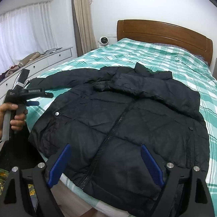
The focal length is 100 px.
What depth does the camera see the black puffer jacket @ (124, 117) at? Measure in millimetres.
Answer:
Roughly 235 millimetres.
Can you tell how far the surface at (35, 55) is from the camera? Measure in millimetres.
Answer:
1450 millimetres or so.
The surface at (49, 112) is how far from the surface at (109, 115)? Measure in millimetres.
Answer:
It comes to 201 millimetres.
Work out how far the silver snap @ (57, 114) is from the camera's viewpoint. Measure in millimetres.
Answer:
Looks like 294 millimetres.
